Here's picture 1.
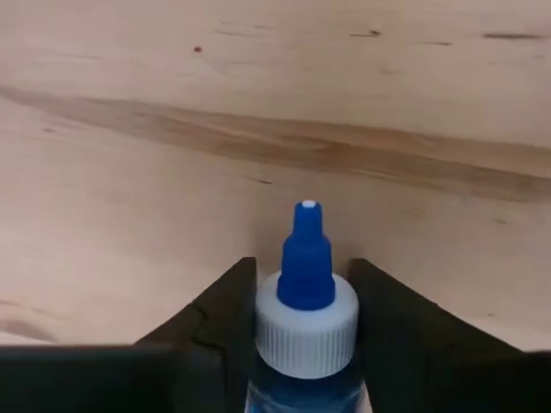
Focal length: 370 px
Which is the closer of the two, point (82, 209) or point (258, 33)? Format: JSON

{"estimate": "point (258, 33)"}

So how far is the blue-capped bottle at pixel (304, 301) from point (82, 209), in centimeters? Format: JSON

{"estimate_cm": 7.0}

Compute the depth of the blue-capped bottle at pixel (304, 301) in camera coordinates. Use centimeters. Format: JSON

{"estimate_cm": 8.3}

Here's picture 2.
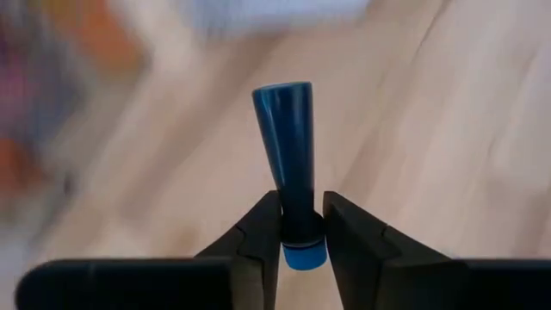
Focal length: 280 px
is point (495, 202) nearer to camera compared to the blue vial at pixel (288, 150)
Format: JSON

{"estimate": false}

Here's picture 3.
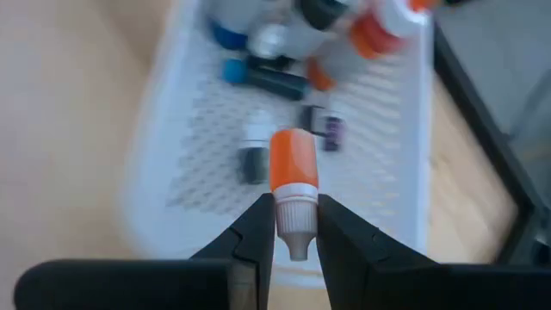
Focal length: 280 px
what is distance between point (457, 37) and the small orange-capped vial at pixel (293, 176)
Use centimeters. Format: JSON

{"estimate_cm": 224.3}

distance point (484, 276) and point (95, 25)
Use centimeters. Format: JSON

{"estimate_cm": 23.4}

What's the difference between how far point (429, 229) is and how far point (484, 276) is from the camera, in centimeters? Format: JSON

{"estimate_cm": 24.2}

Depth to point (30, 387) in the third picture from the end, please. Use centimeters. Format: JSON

{"estimate_cm": 3.4}

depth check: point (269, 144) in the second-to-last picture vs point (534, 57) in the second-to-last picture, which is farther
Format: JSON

{"estimate": "point (534, 57) in the second-to-last picture"}

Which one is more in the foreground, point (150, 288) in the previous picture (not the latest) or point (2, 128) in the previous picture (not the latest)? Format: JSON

{"estimate": "point (150, 288) in the previous picture (not the latest)"}

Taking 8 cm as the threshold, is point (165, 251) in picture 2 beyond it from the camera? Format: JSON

{"estimate": true}

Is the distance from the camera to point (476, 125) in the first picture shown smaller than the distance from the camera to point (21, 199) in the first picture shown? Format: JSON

{"estimate": true}

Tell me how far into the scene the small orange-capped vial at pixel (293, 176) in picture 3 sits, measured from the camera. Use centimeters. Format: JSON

{"estimate_cm": 10.1}

